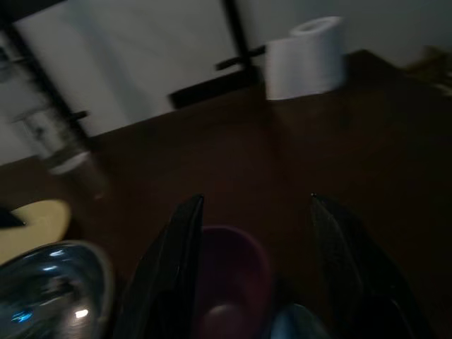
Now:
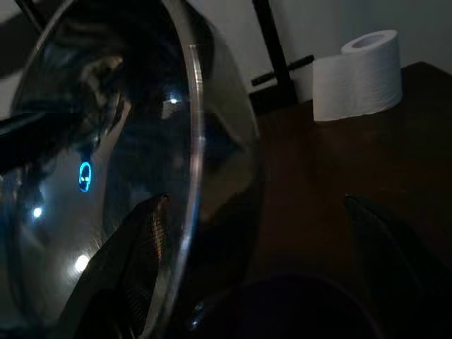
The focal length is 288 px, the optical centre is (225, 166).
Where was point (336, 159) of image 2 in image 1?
[286, 133]
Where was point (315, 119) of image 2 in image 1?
[268, 98]
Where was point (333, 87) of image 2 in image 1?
[285, 68]
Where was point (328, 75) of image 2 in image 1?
[280, 56]
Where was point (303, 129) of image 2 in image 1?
[259, 108]
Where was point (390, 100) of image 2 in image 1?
[335, 80]
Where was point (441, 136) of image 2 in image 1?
[372, 110]
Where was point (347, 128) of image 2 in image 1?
[297, 105]
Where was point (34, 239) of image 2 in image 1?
out of view
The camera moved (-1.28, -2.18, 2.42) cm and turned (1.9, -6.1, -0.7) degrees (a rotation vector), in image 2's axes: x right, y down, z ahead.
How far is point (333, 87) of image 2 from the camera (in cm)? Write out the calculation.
Match in image 1: (285, 68)
Lens distortion: small
With the camera's turn undone = (285, 68) rotated by (-1.9, 6.1, 0.7) degrees = (318, 77)
Parallax in x = 318 - 333 = -15 px
Pixels from centre = 318 - 225 = 93 px
Depth = (focal length * move right - pixels from centre * move ahead) / parallax = (288 * (-1.28) - 93 * 2.42) / (-15) = (-368.64 - 225.06) / (-15) = -593.7 / (-15) = 39.6 cm
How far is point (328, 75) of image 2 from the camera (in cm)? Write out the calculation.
Match in image 1: (280, 56)
Lens distortion: small
With the camera's turn undone = (280, 56) rotated by (-1.9, 6.1, 0.7) degrees = (313, 65)
Parallax in x = 313 - 328 = -15 px
Pixels from centre = 313 - 225 = 88 px
Depth = (focal length * move right - pixels from centre * move ahead) / parallax = (288 * (-1.28) - 88 * 2.42) / (-15) = (-368.64 - 212.96) / (-15) = -581.6 / (-15) = 38.8 cm
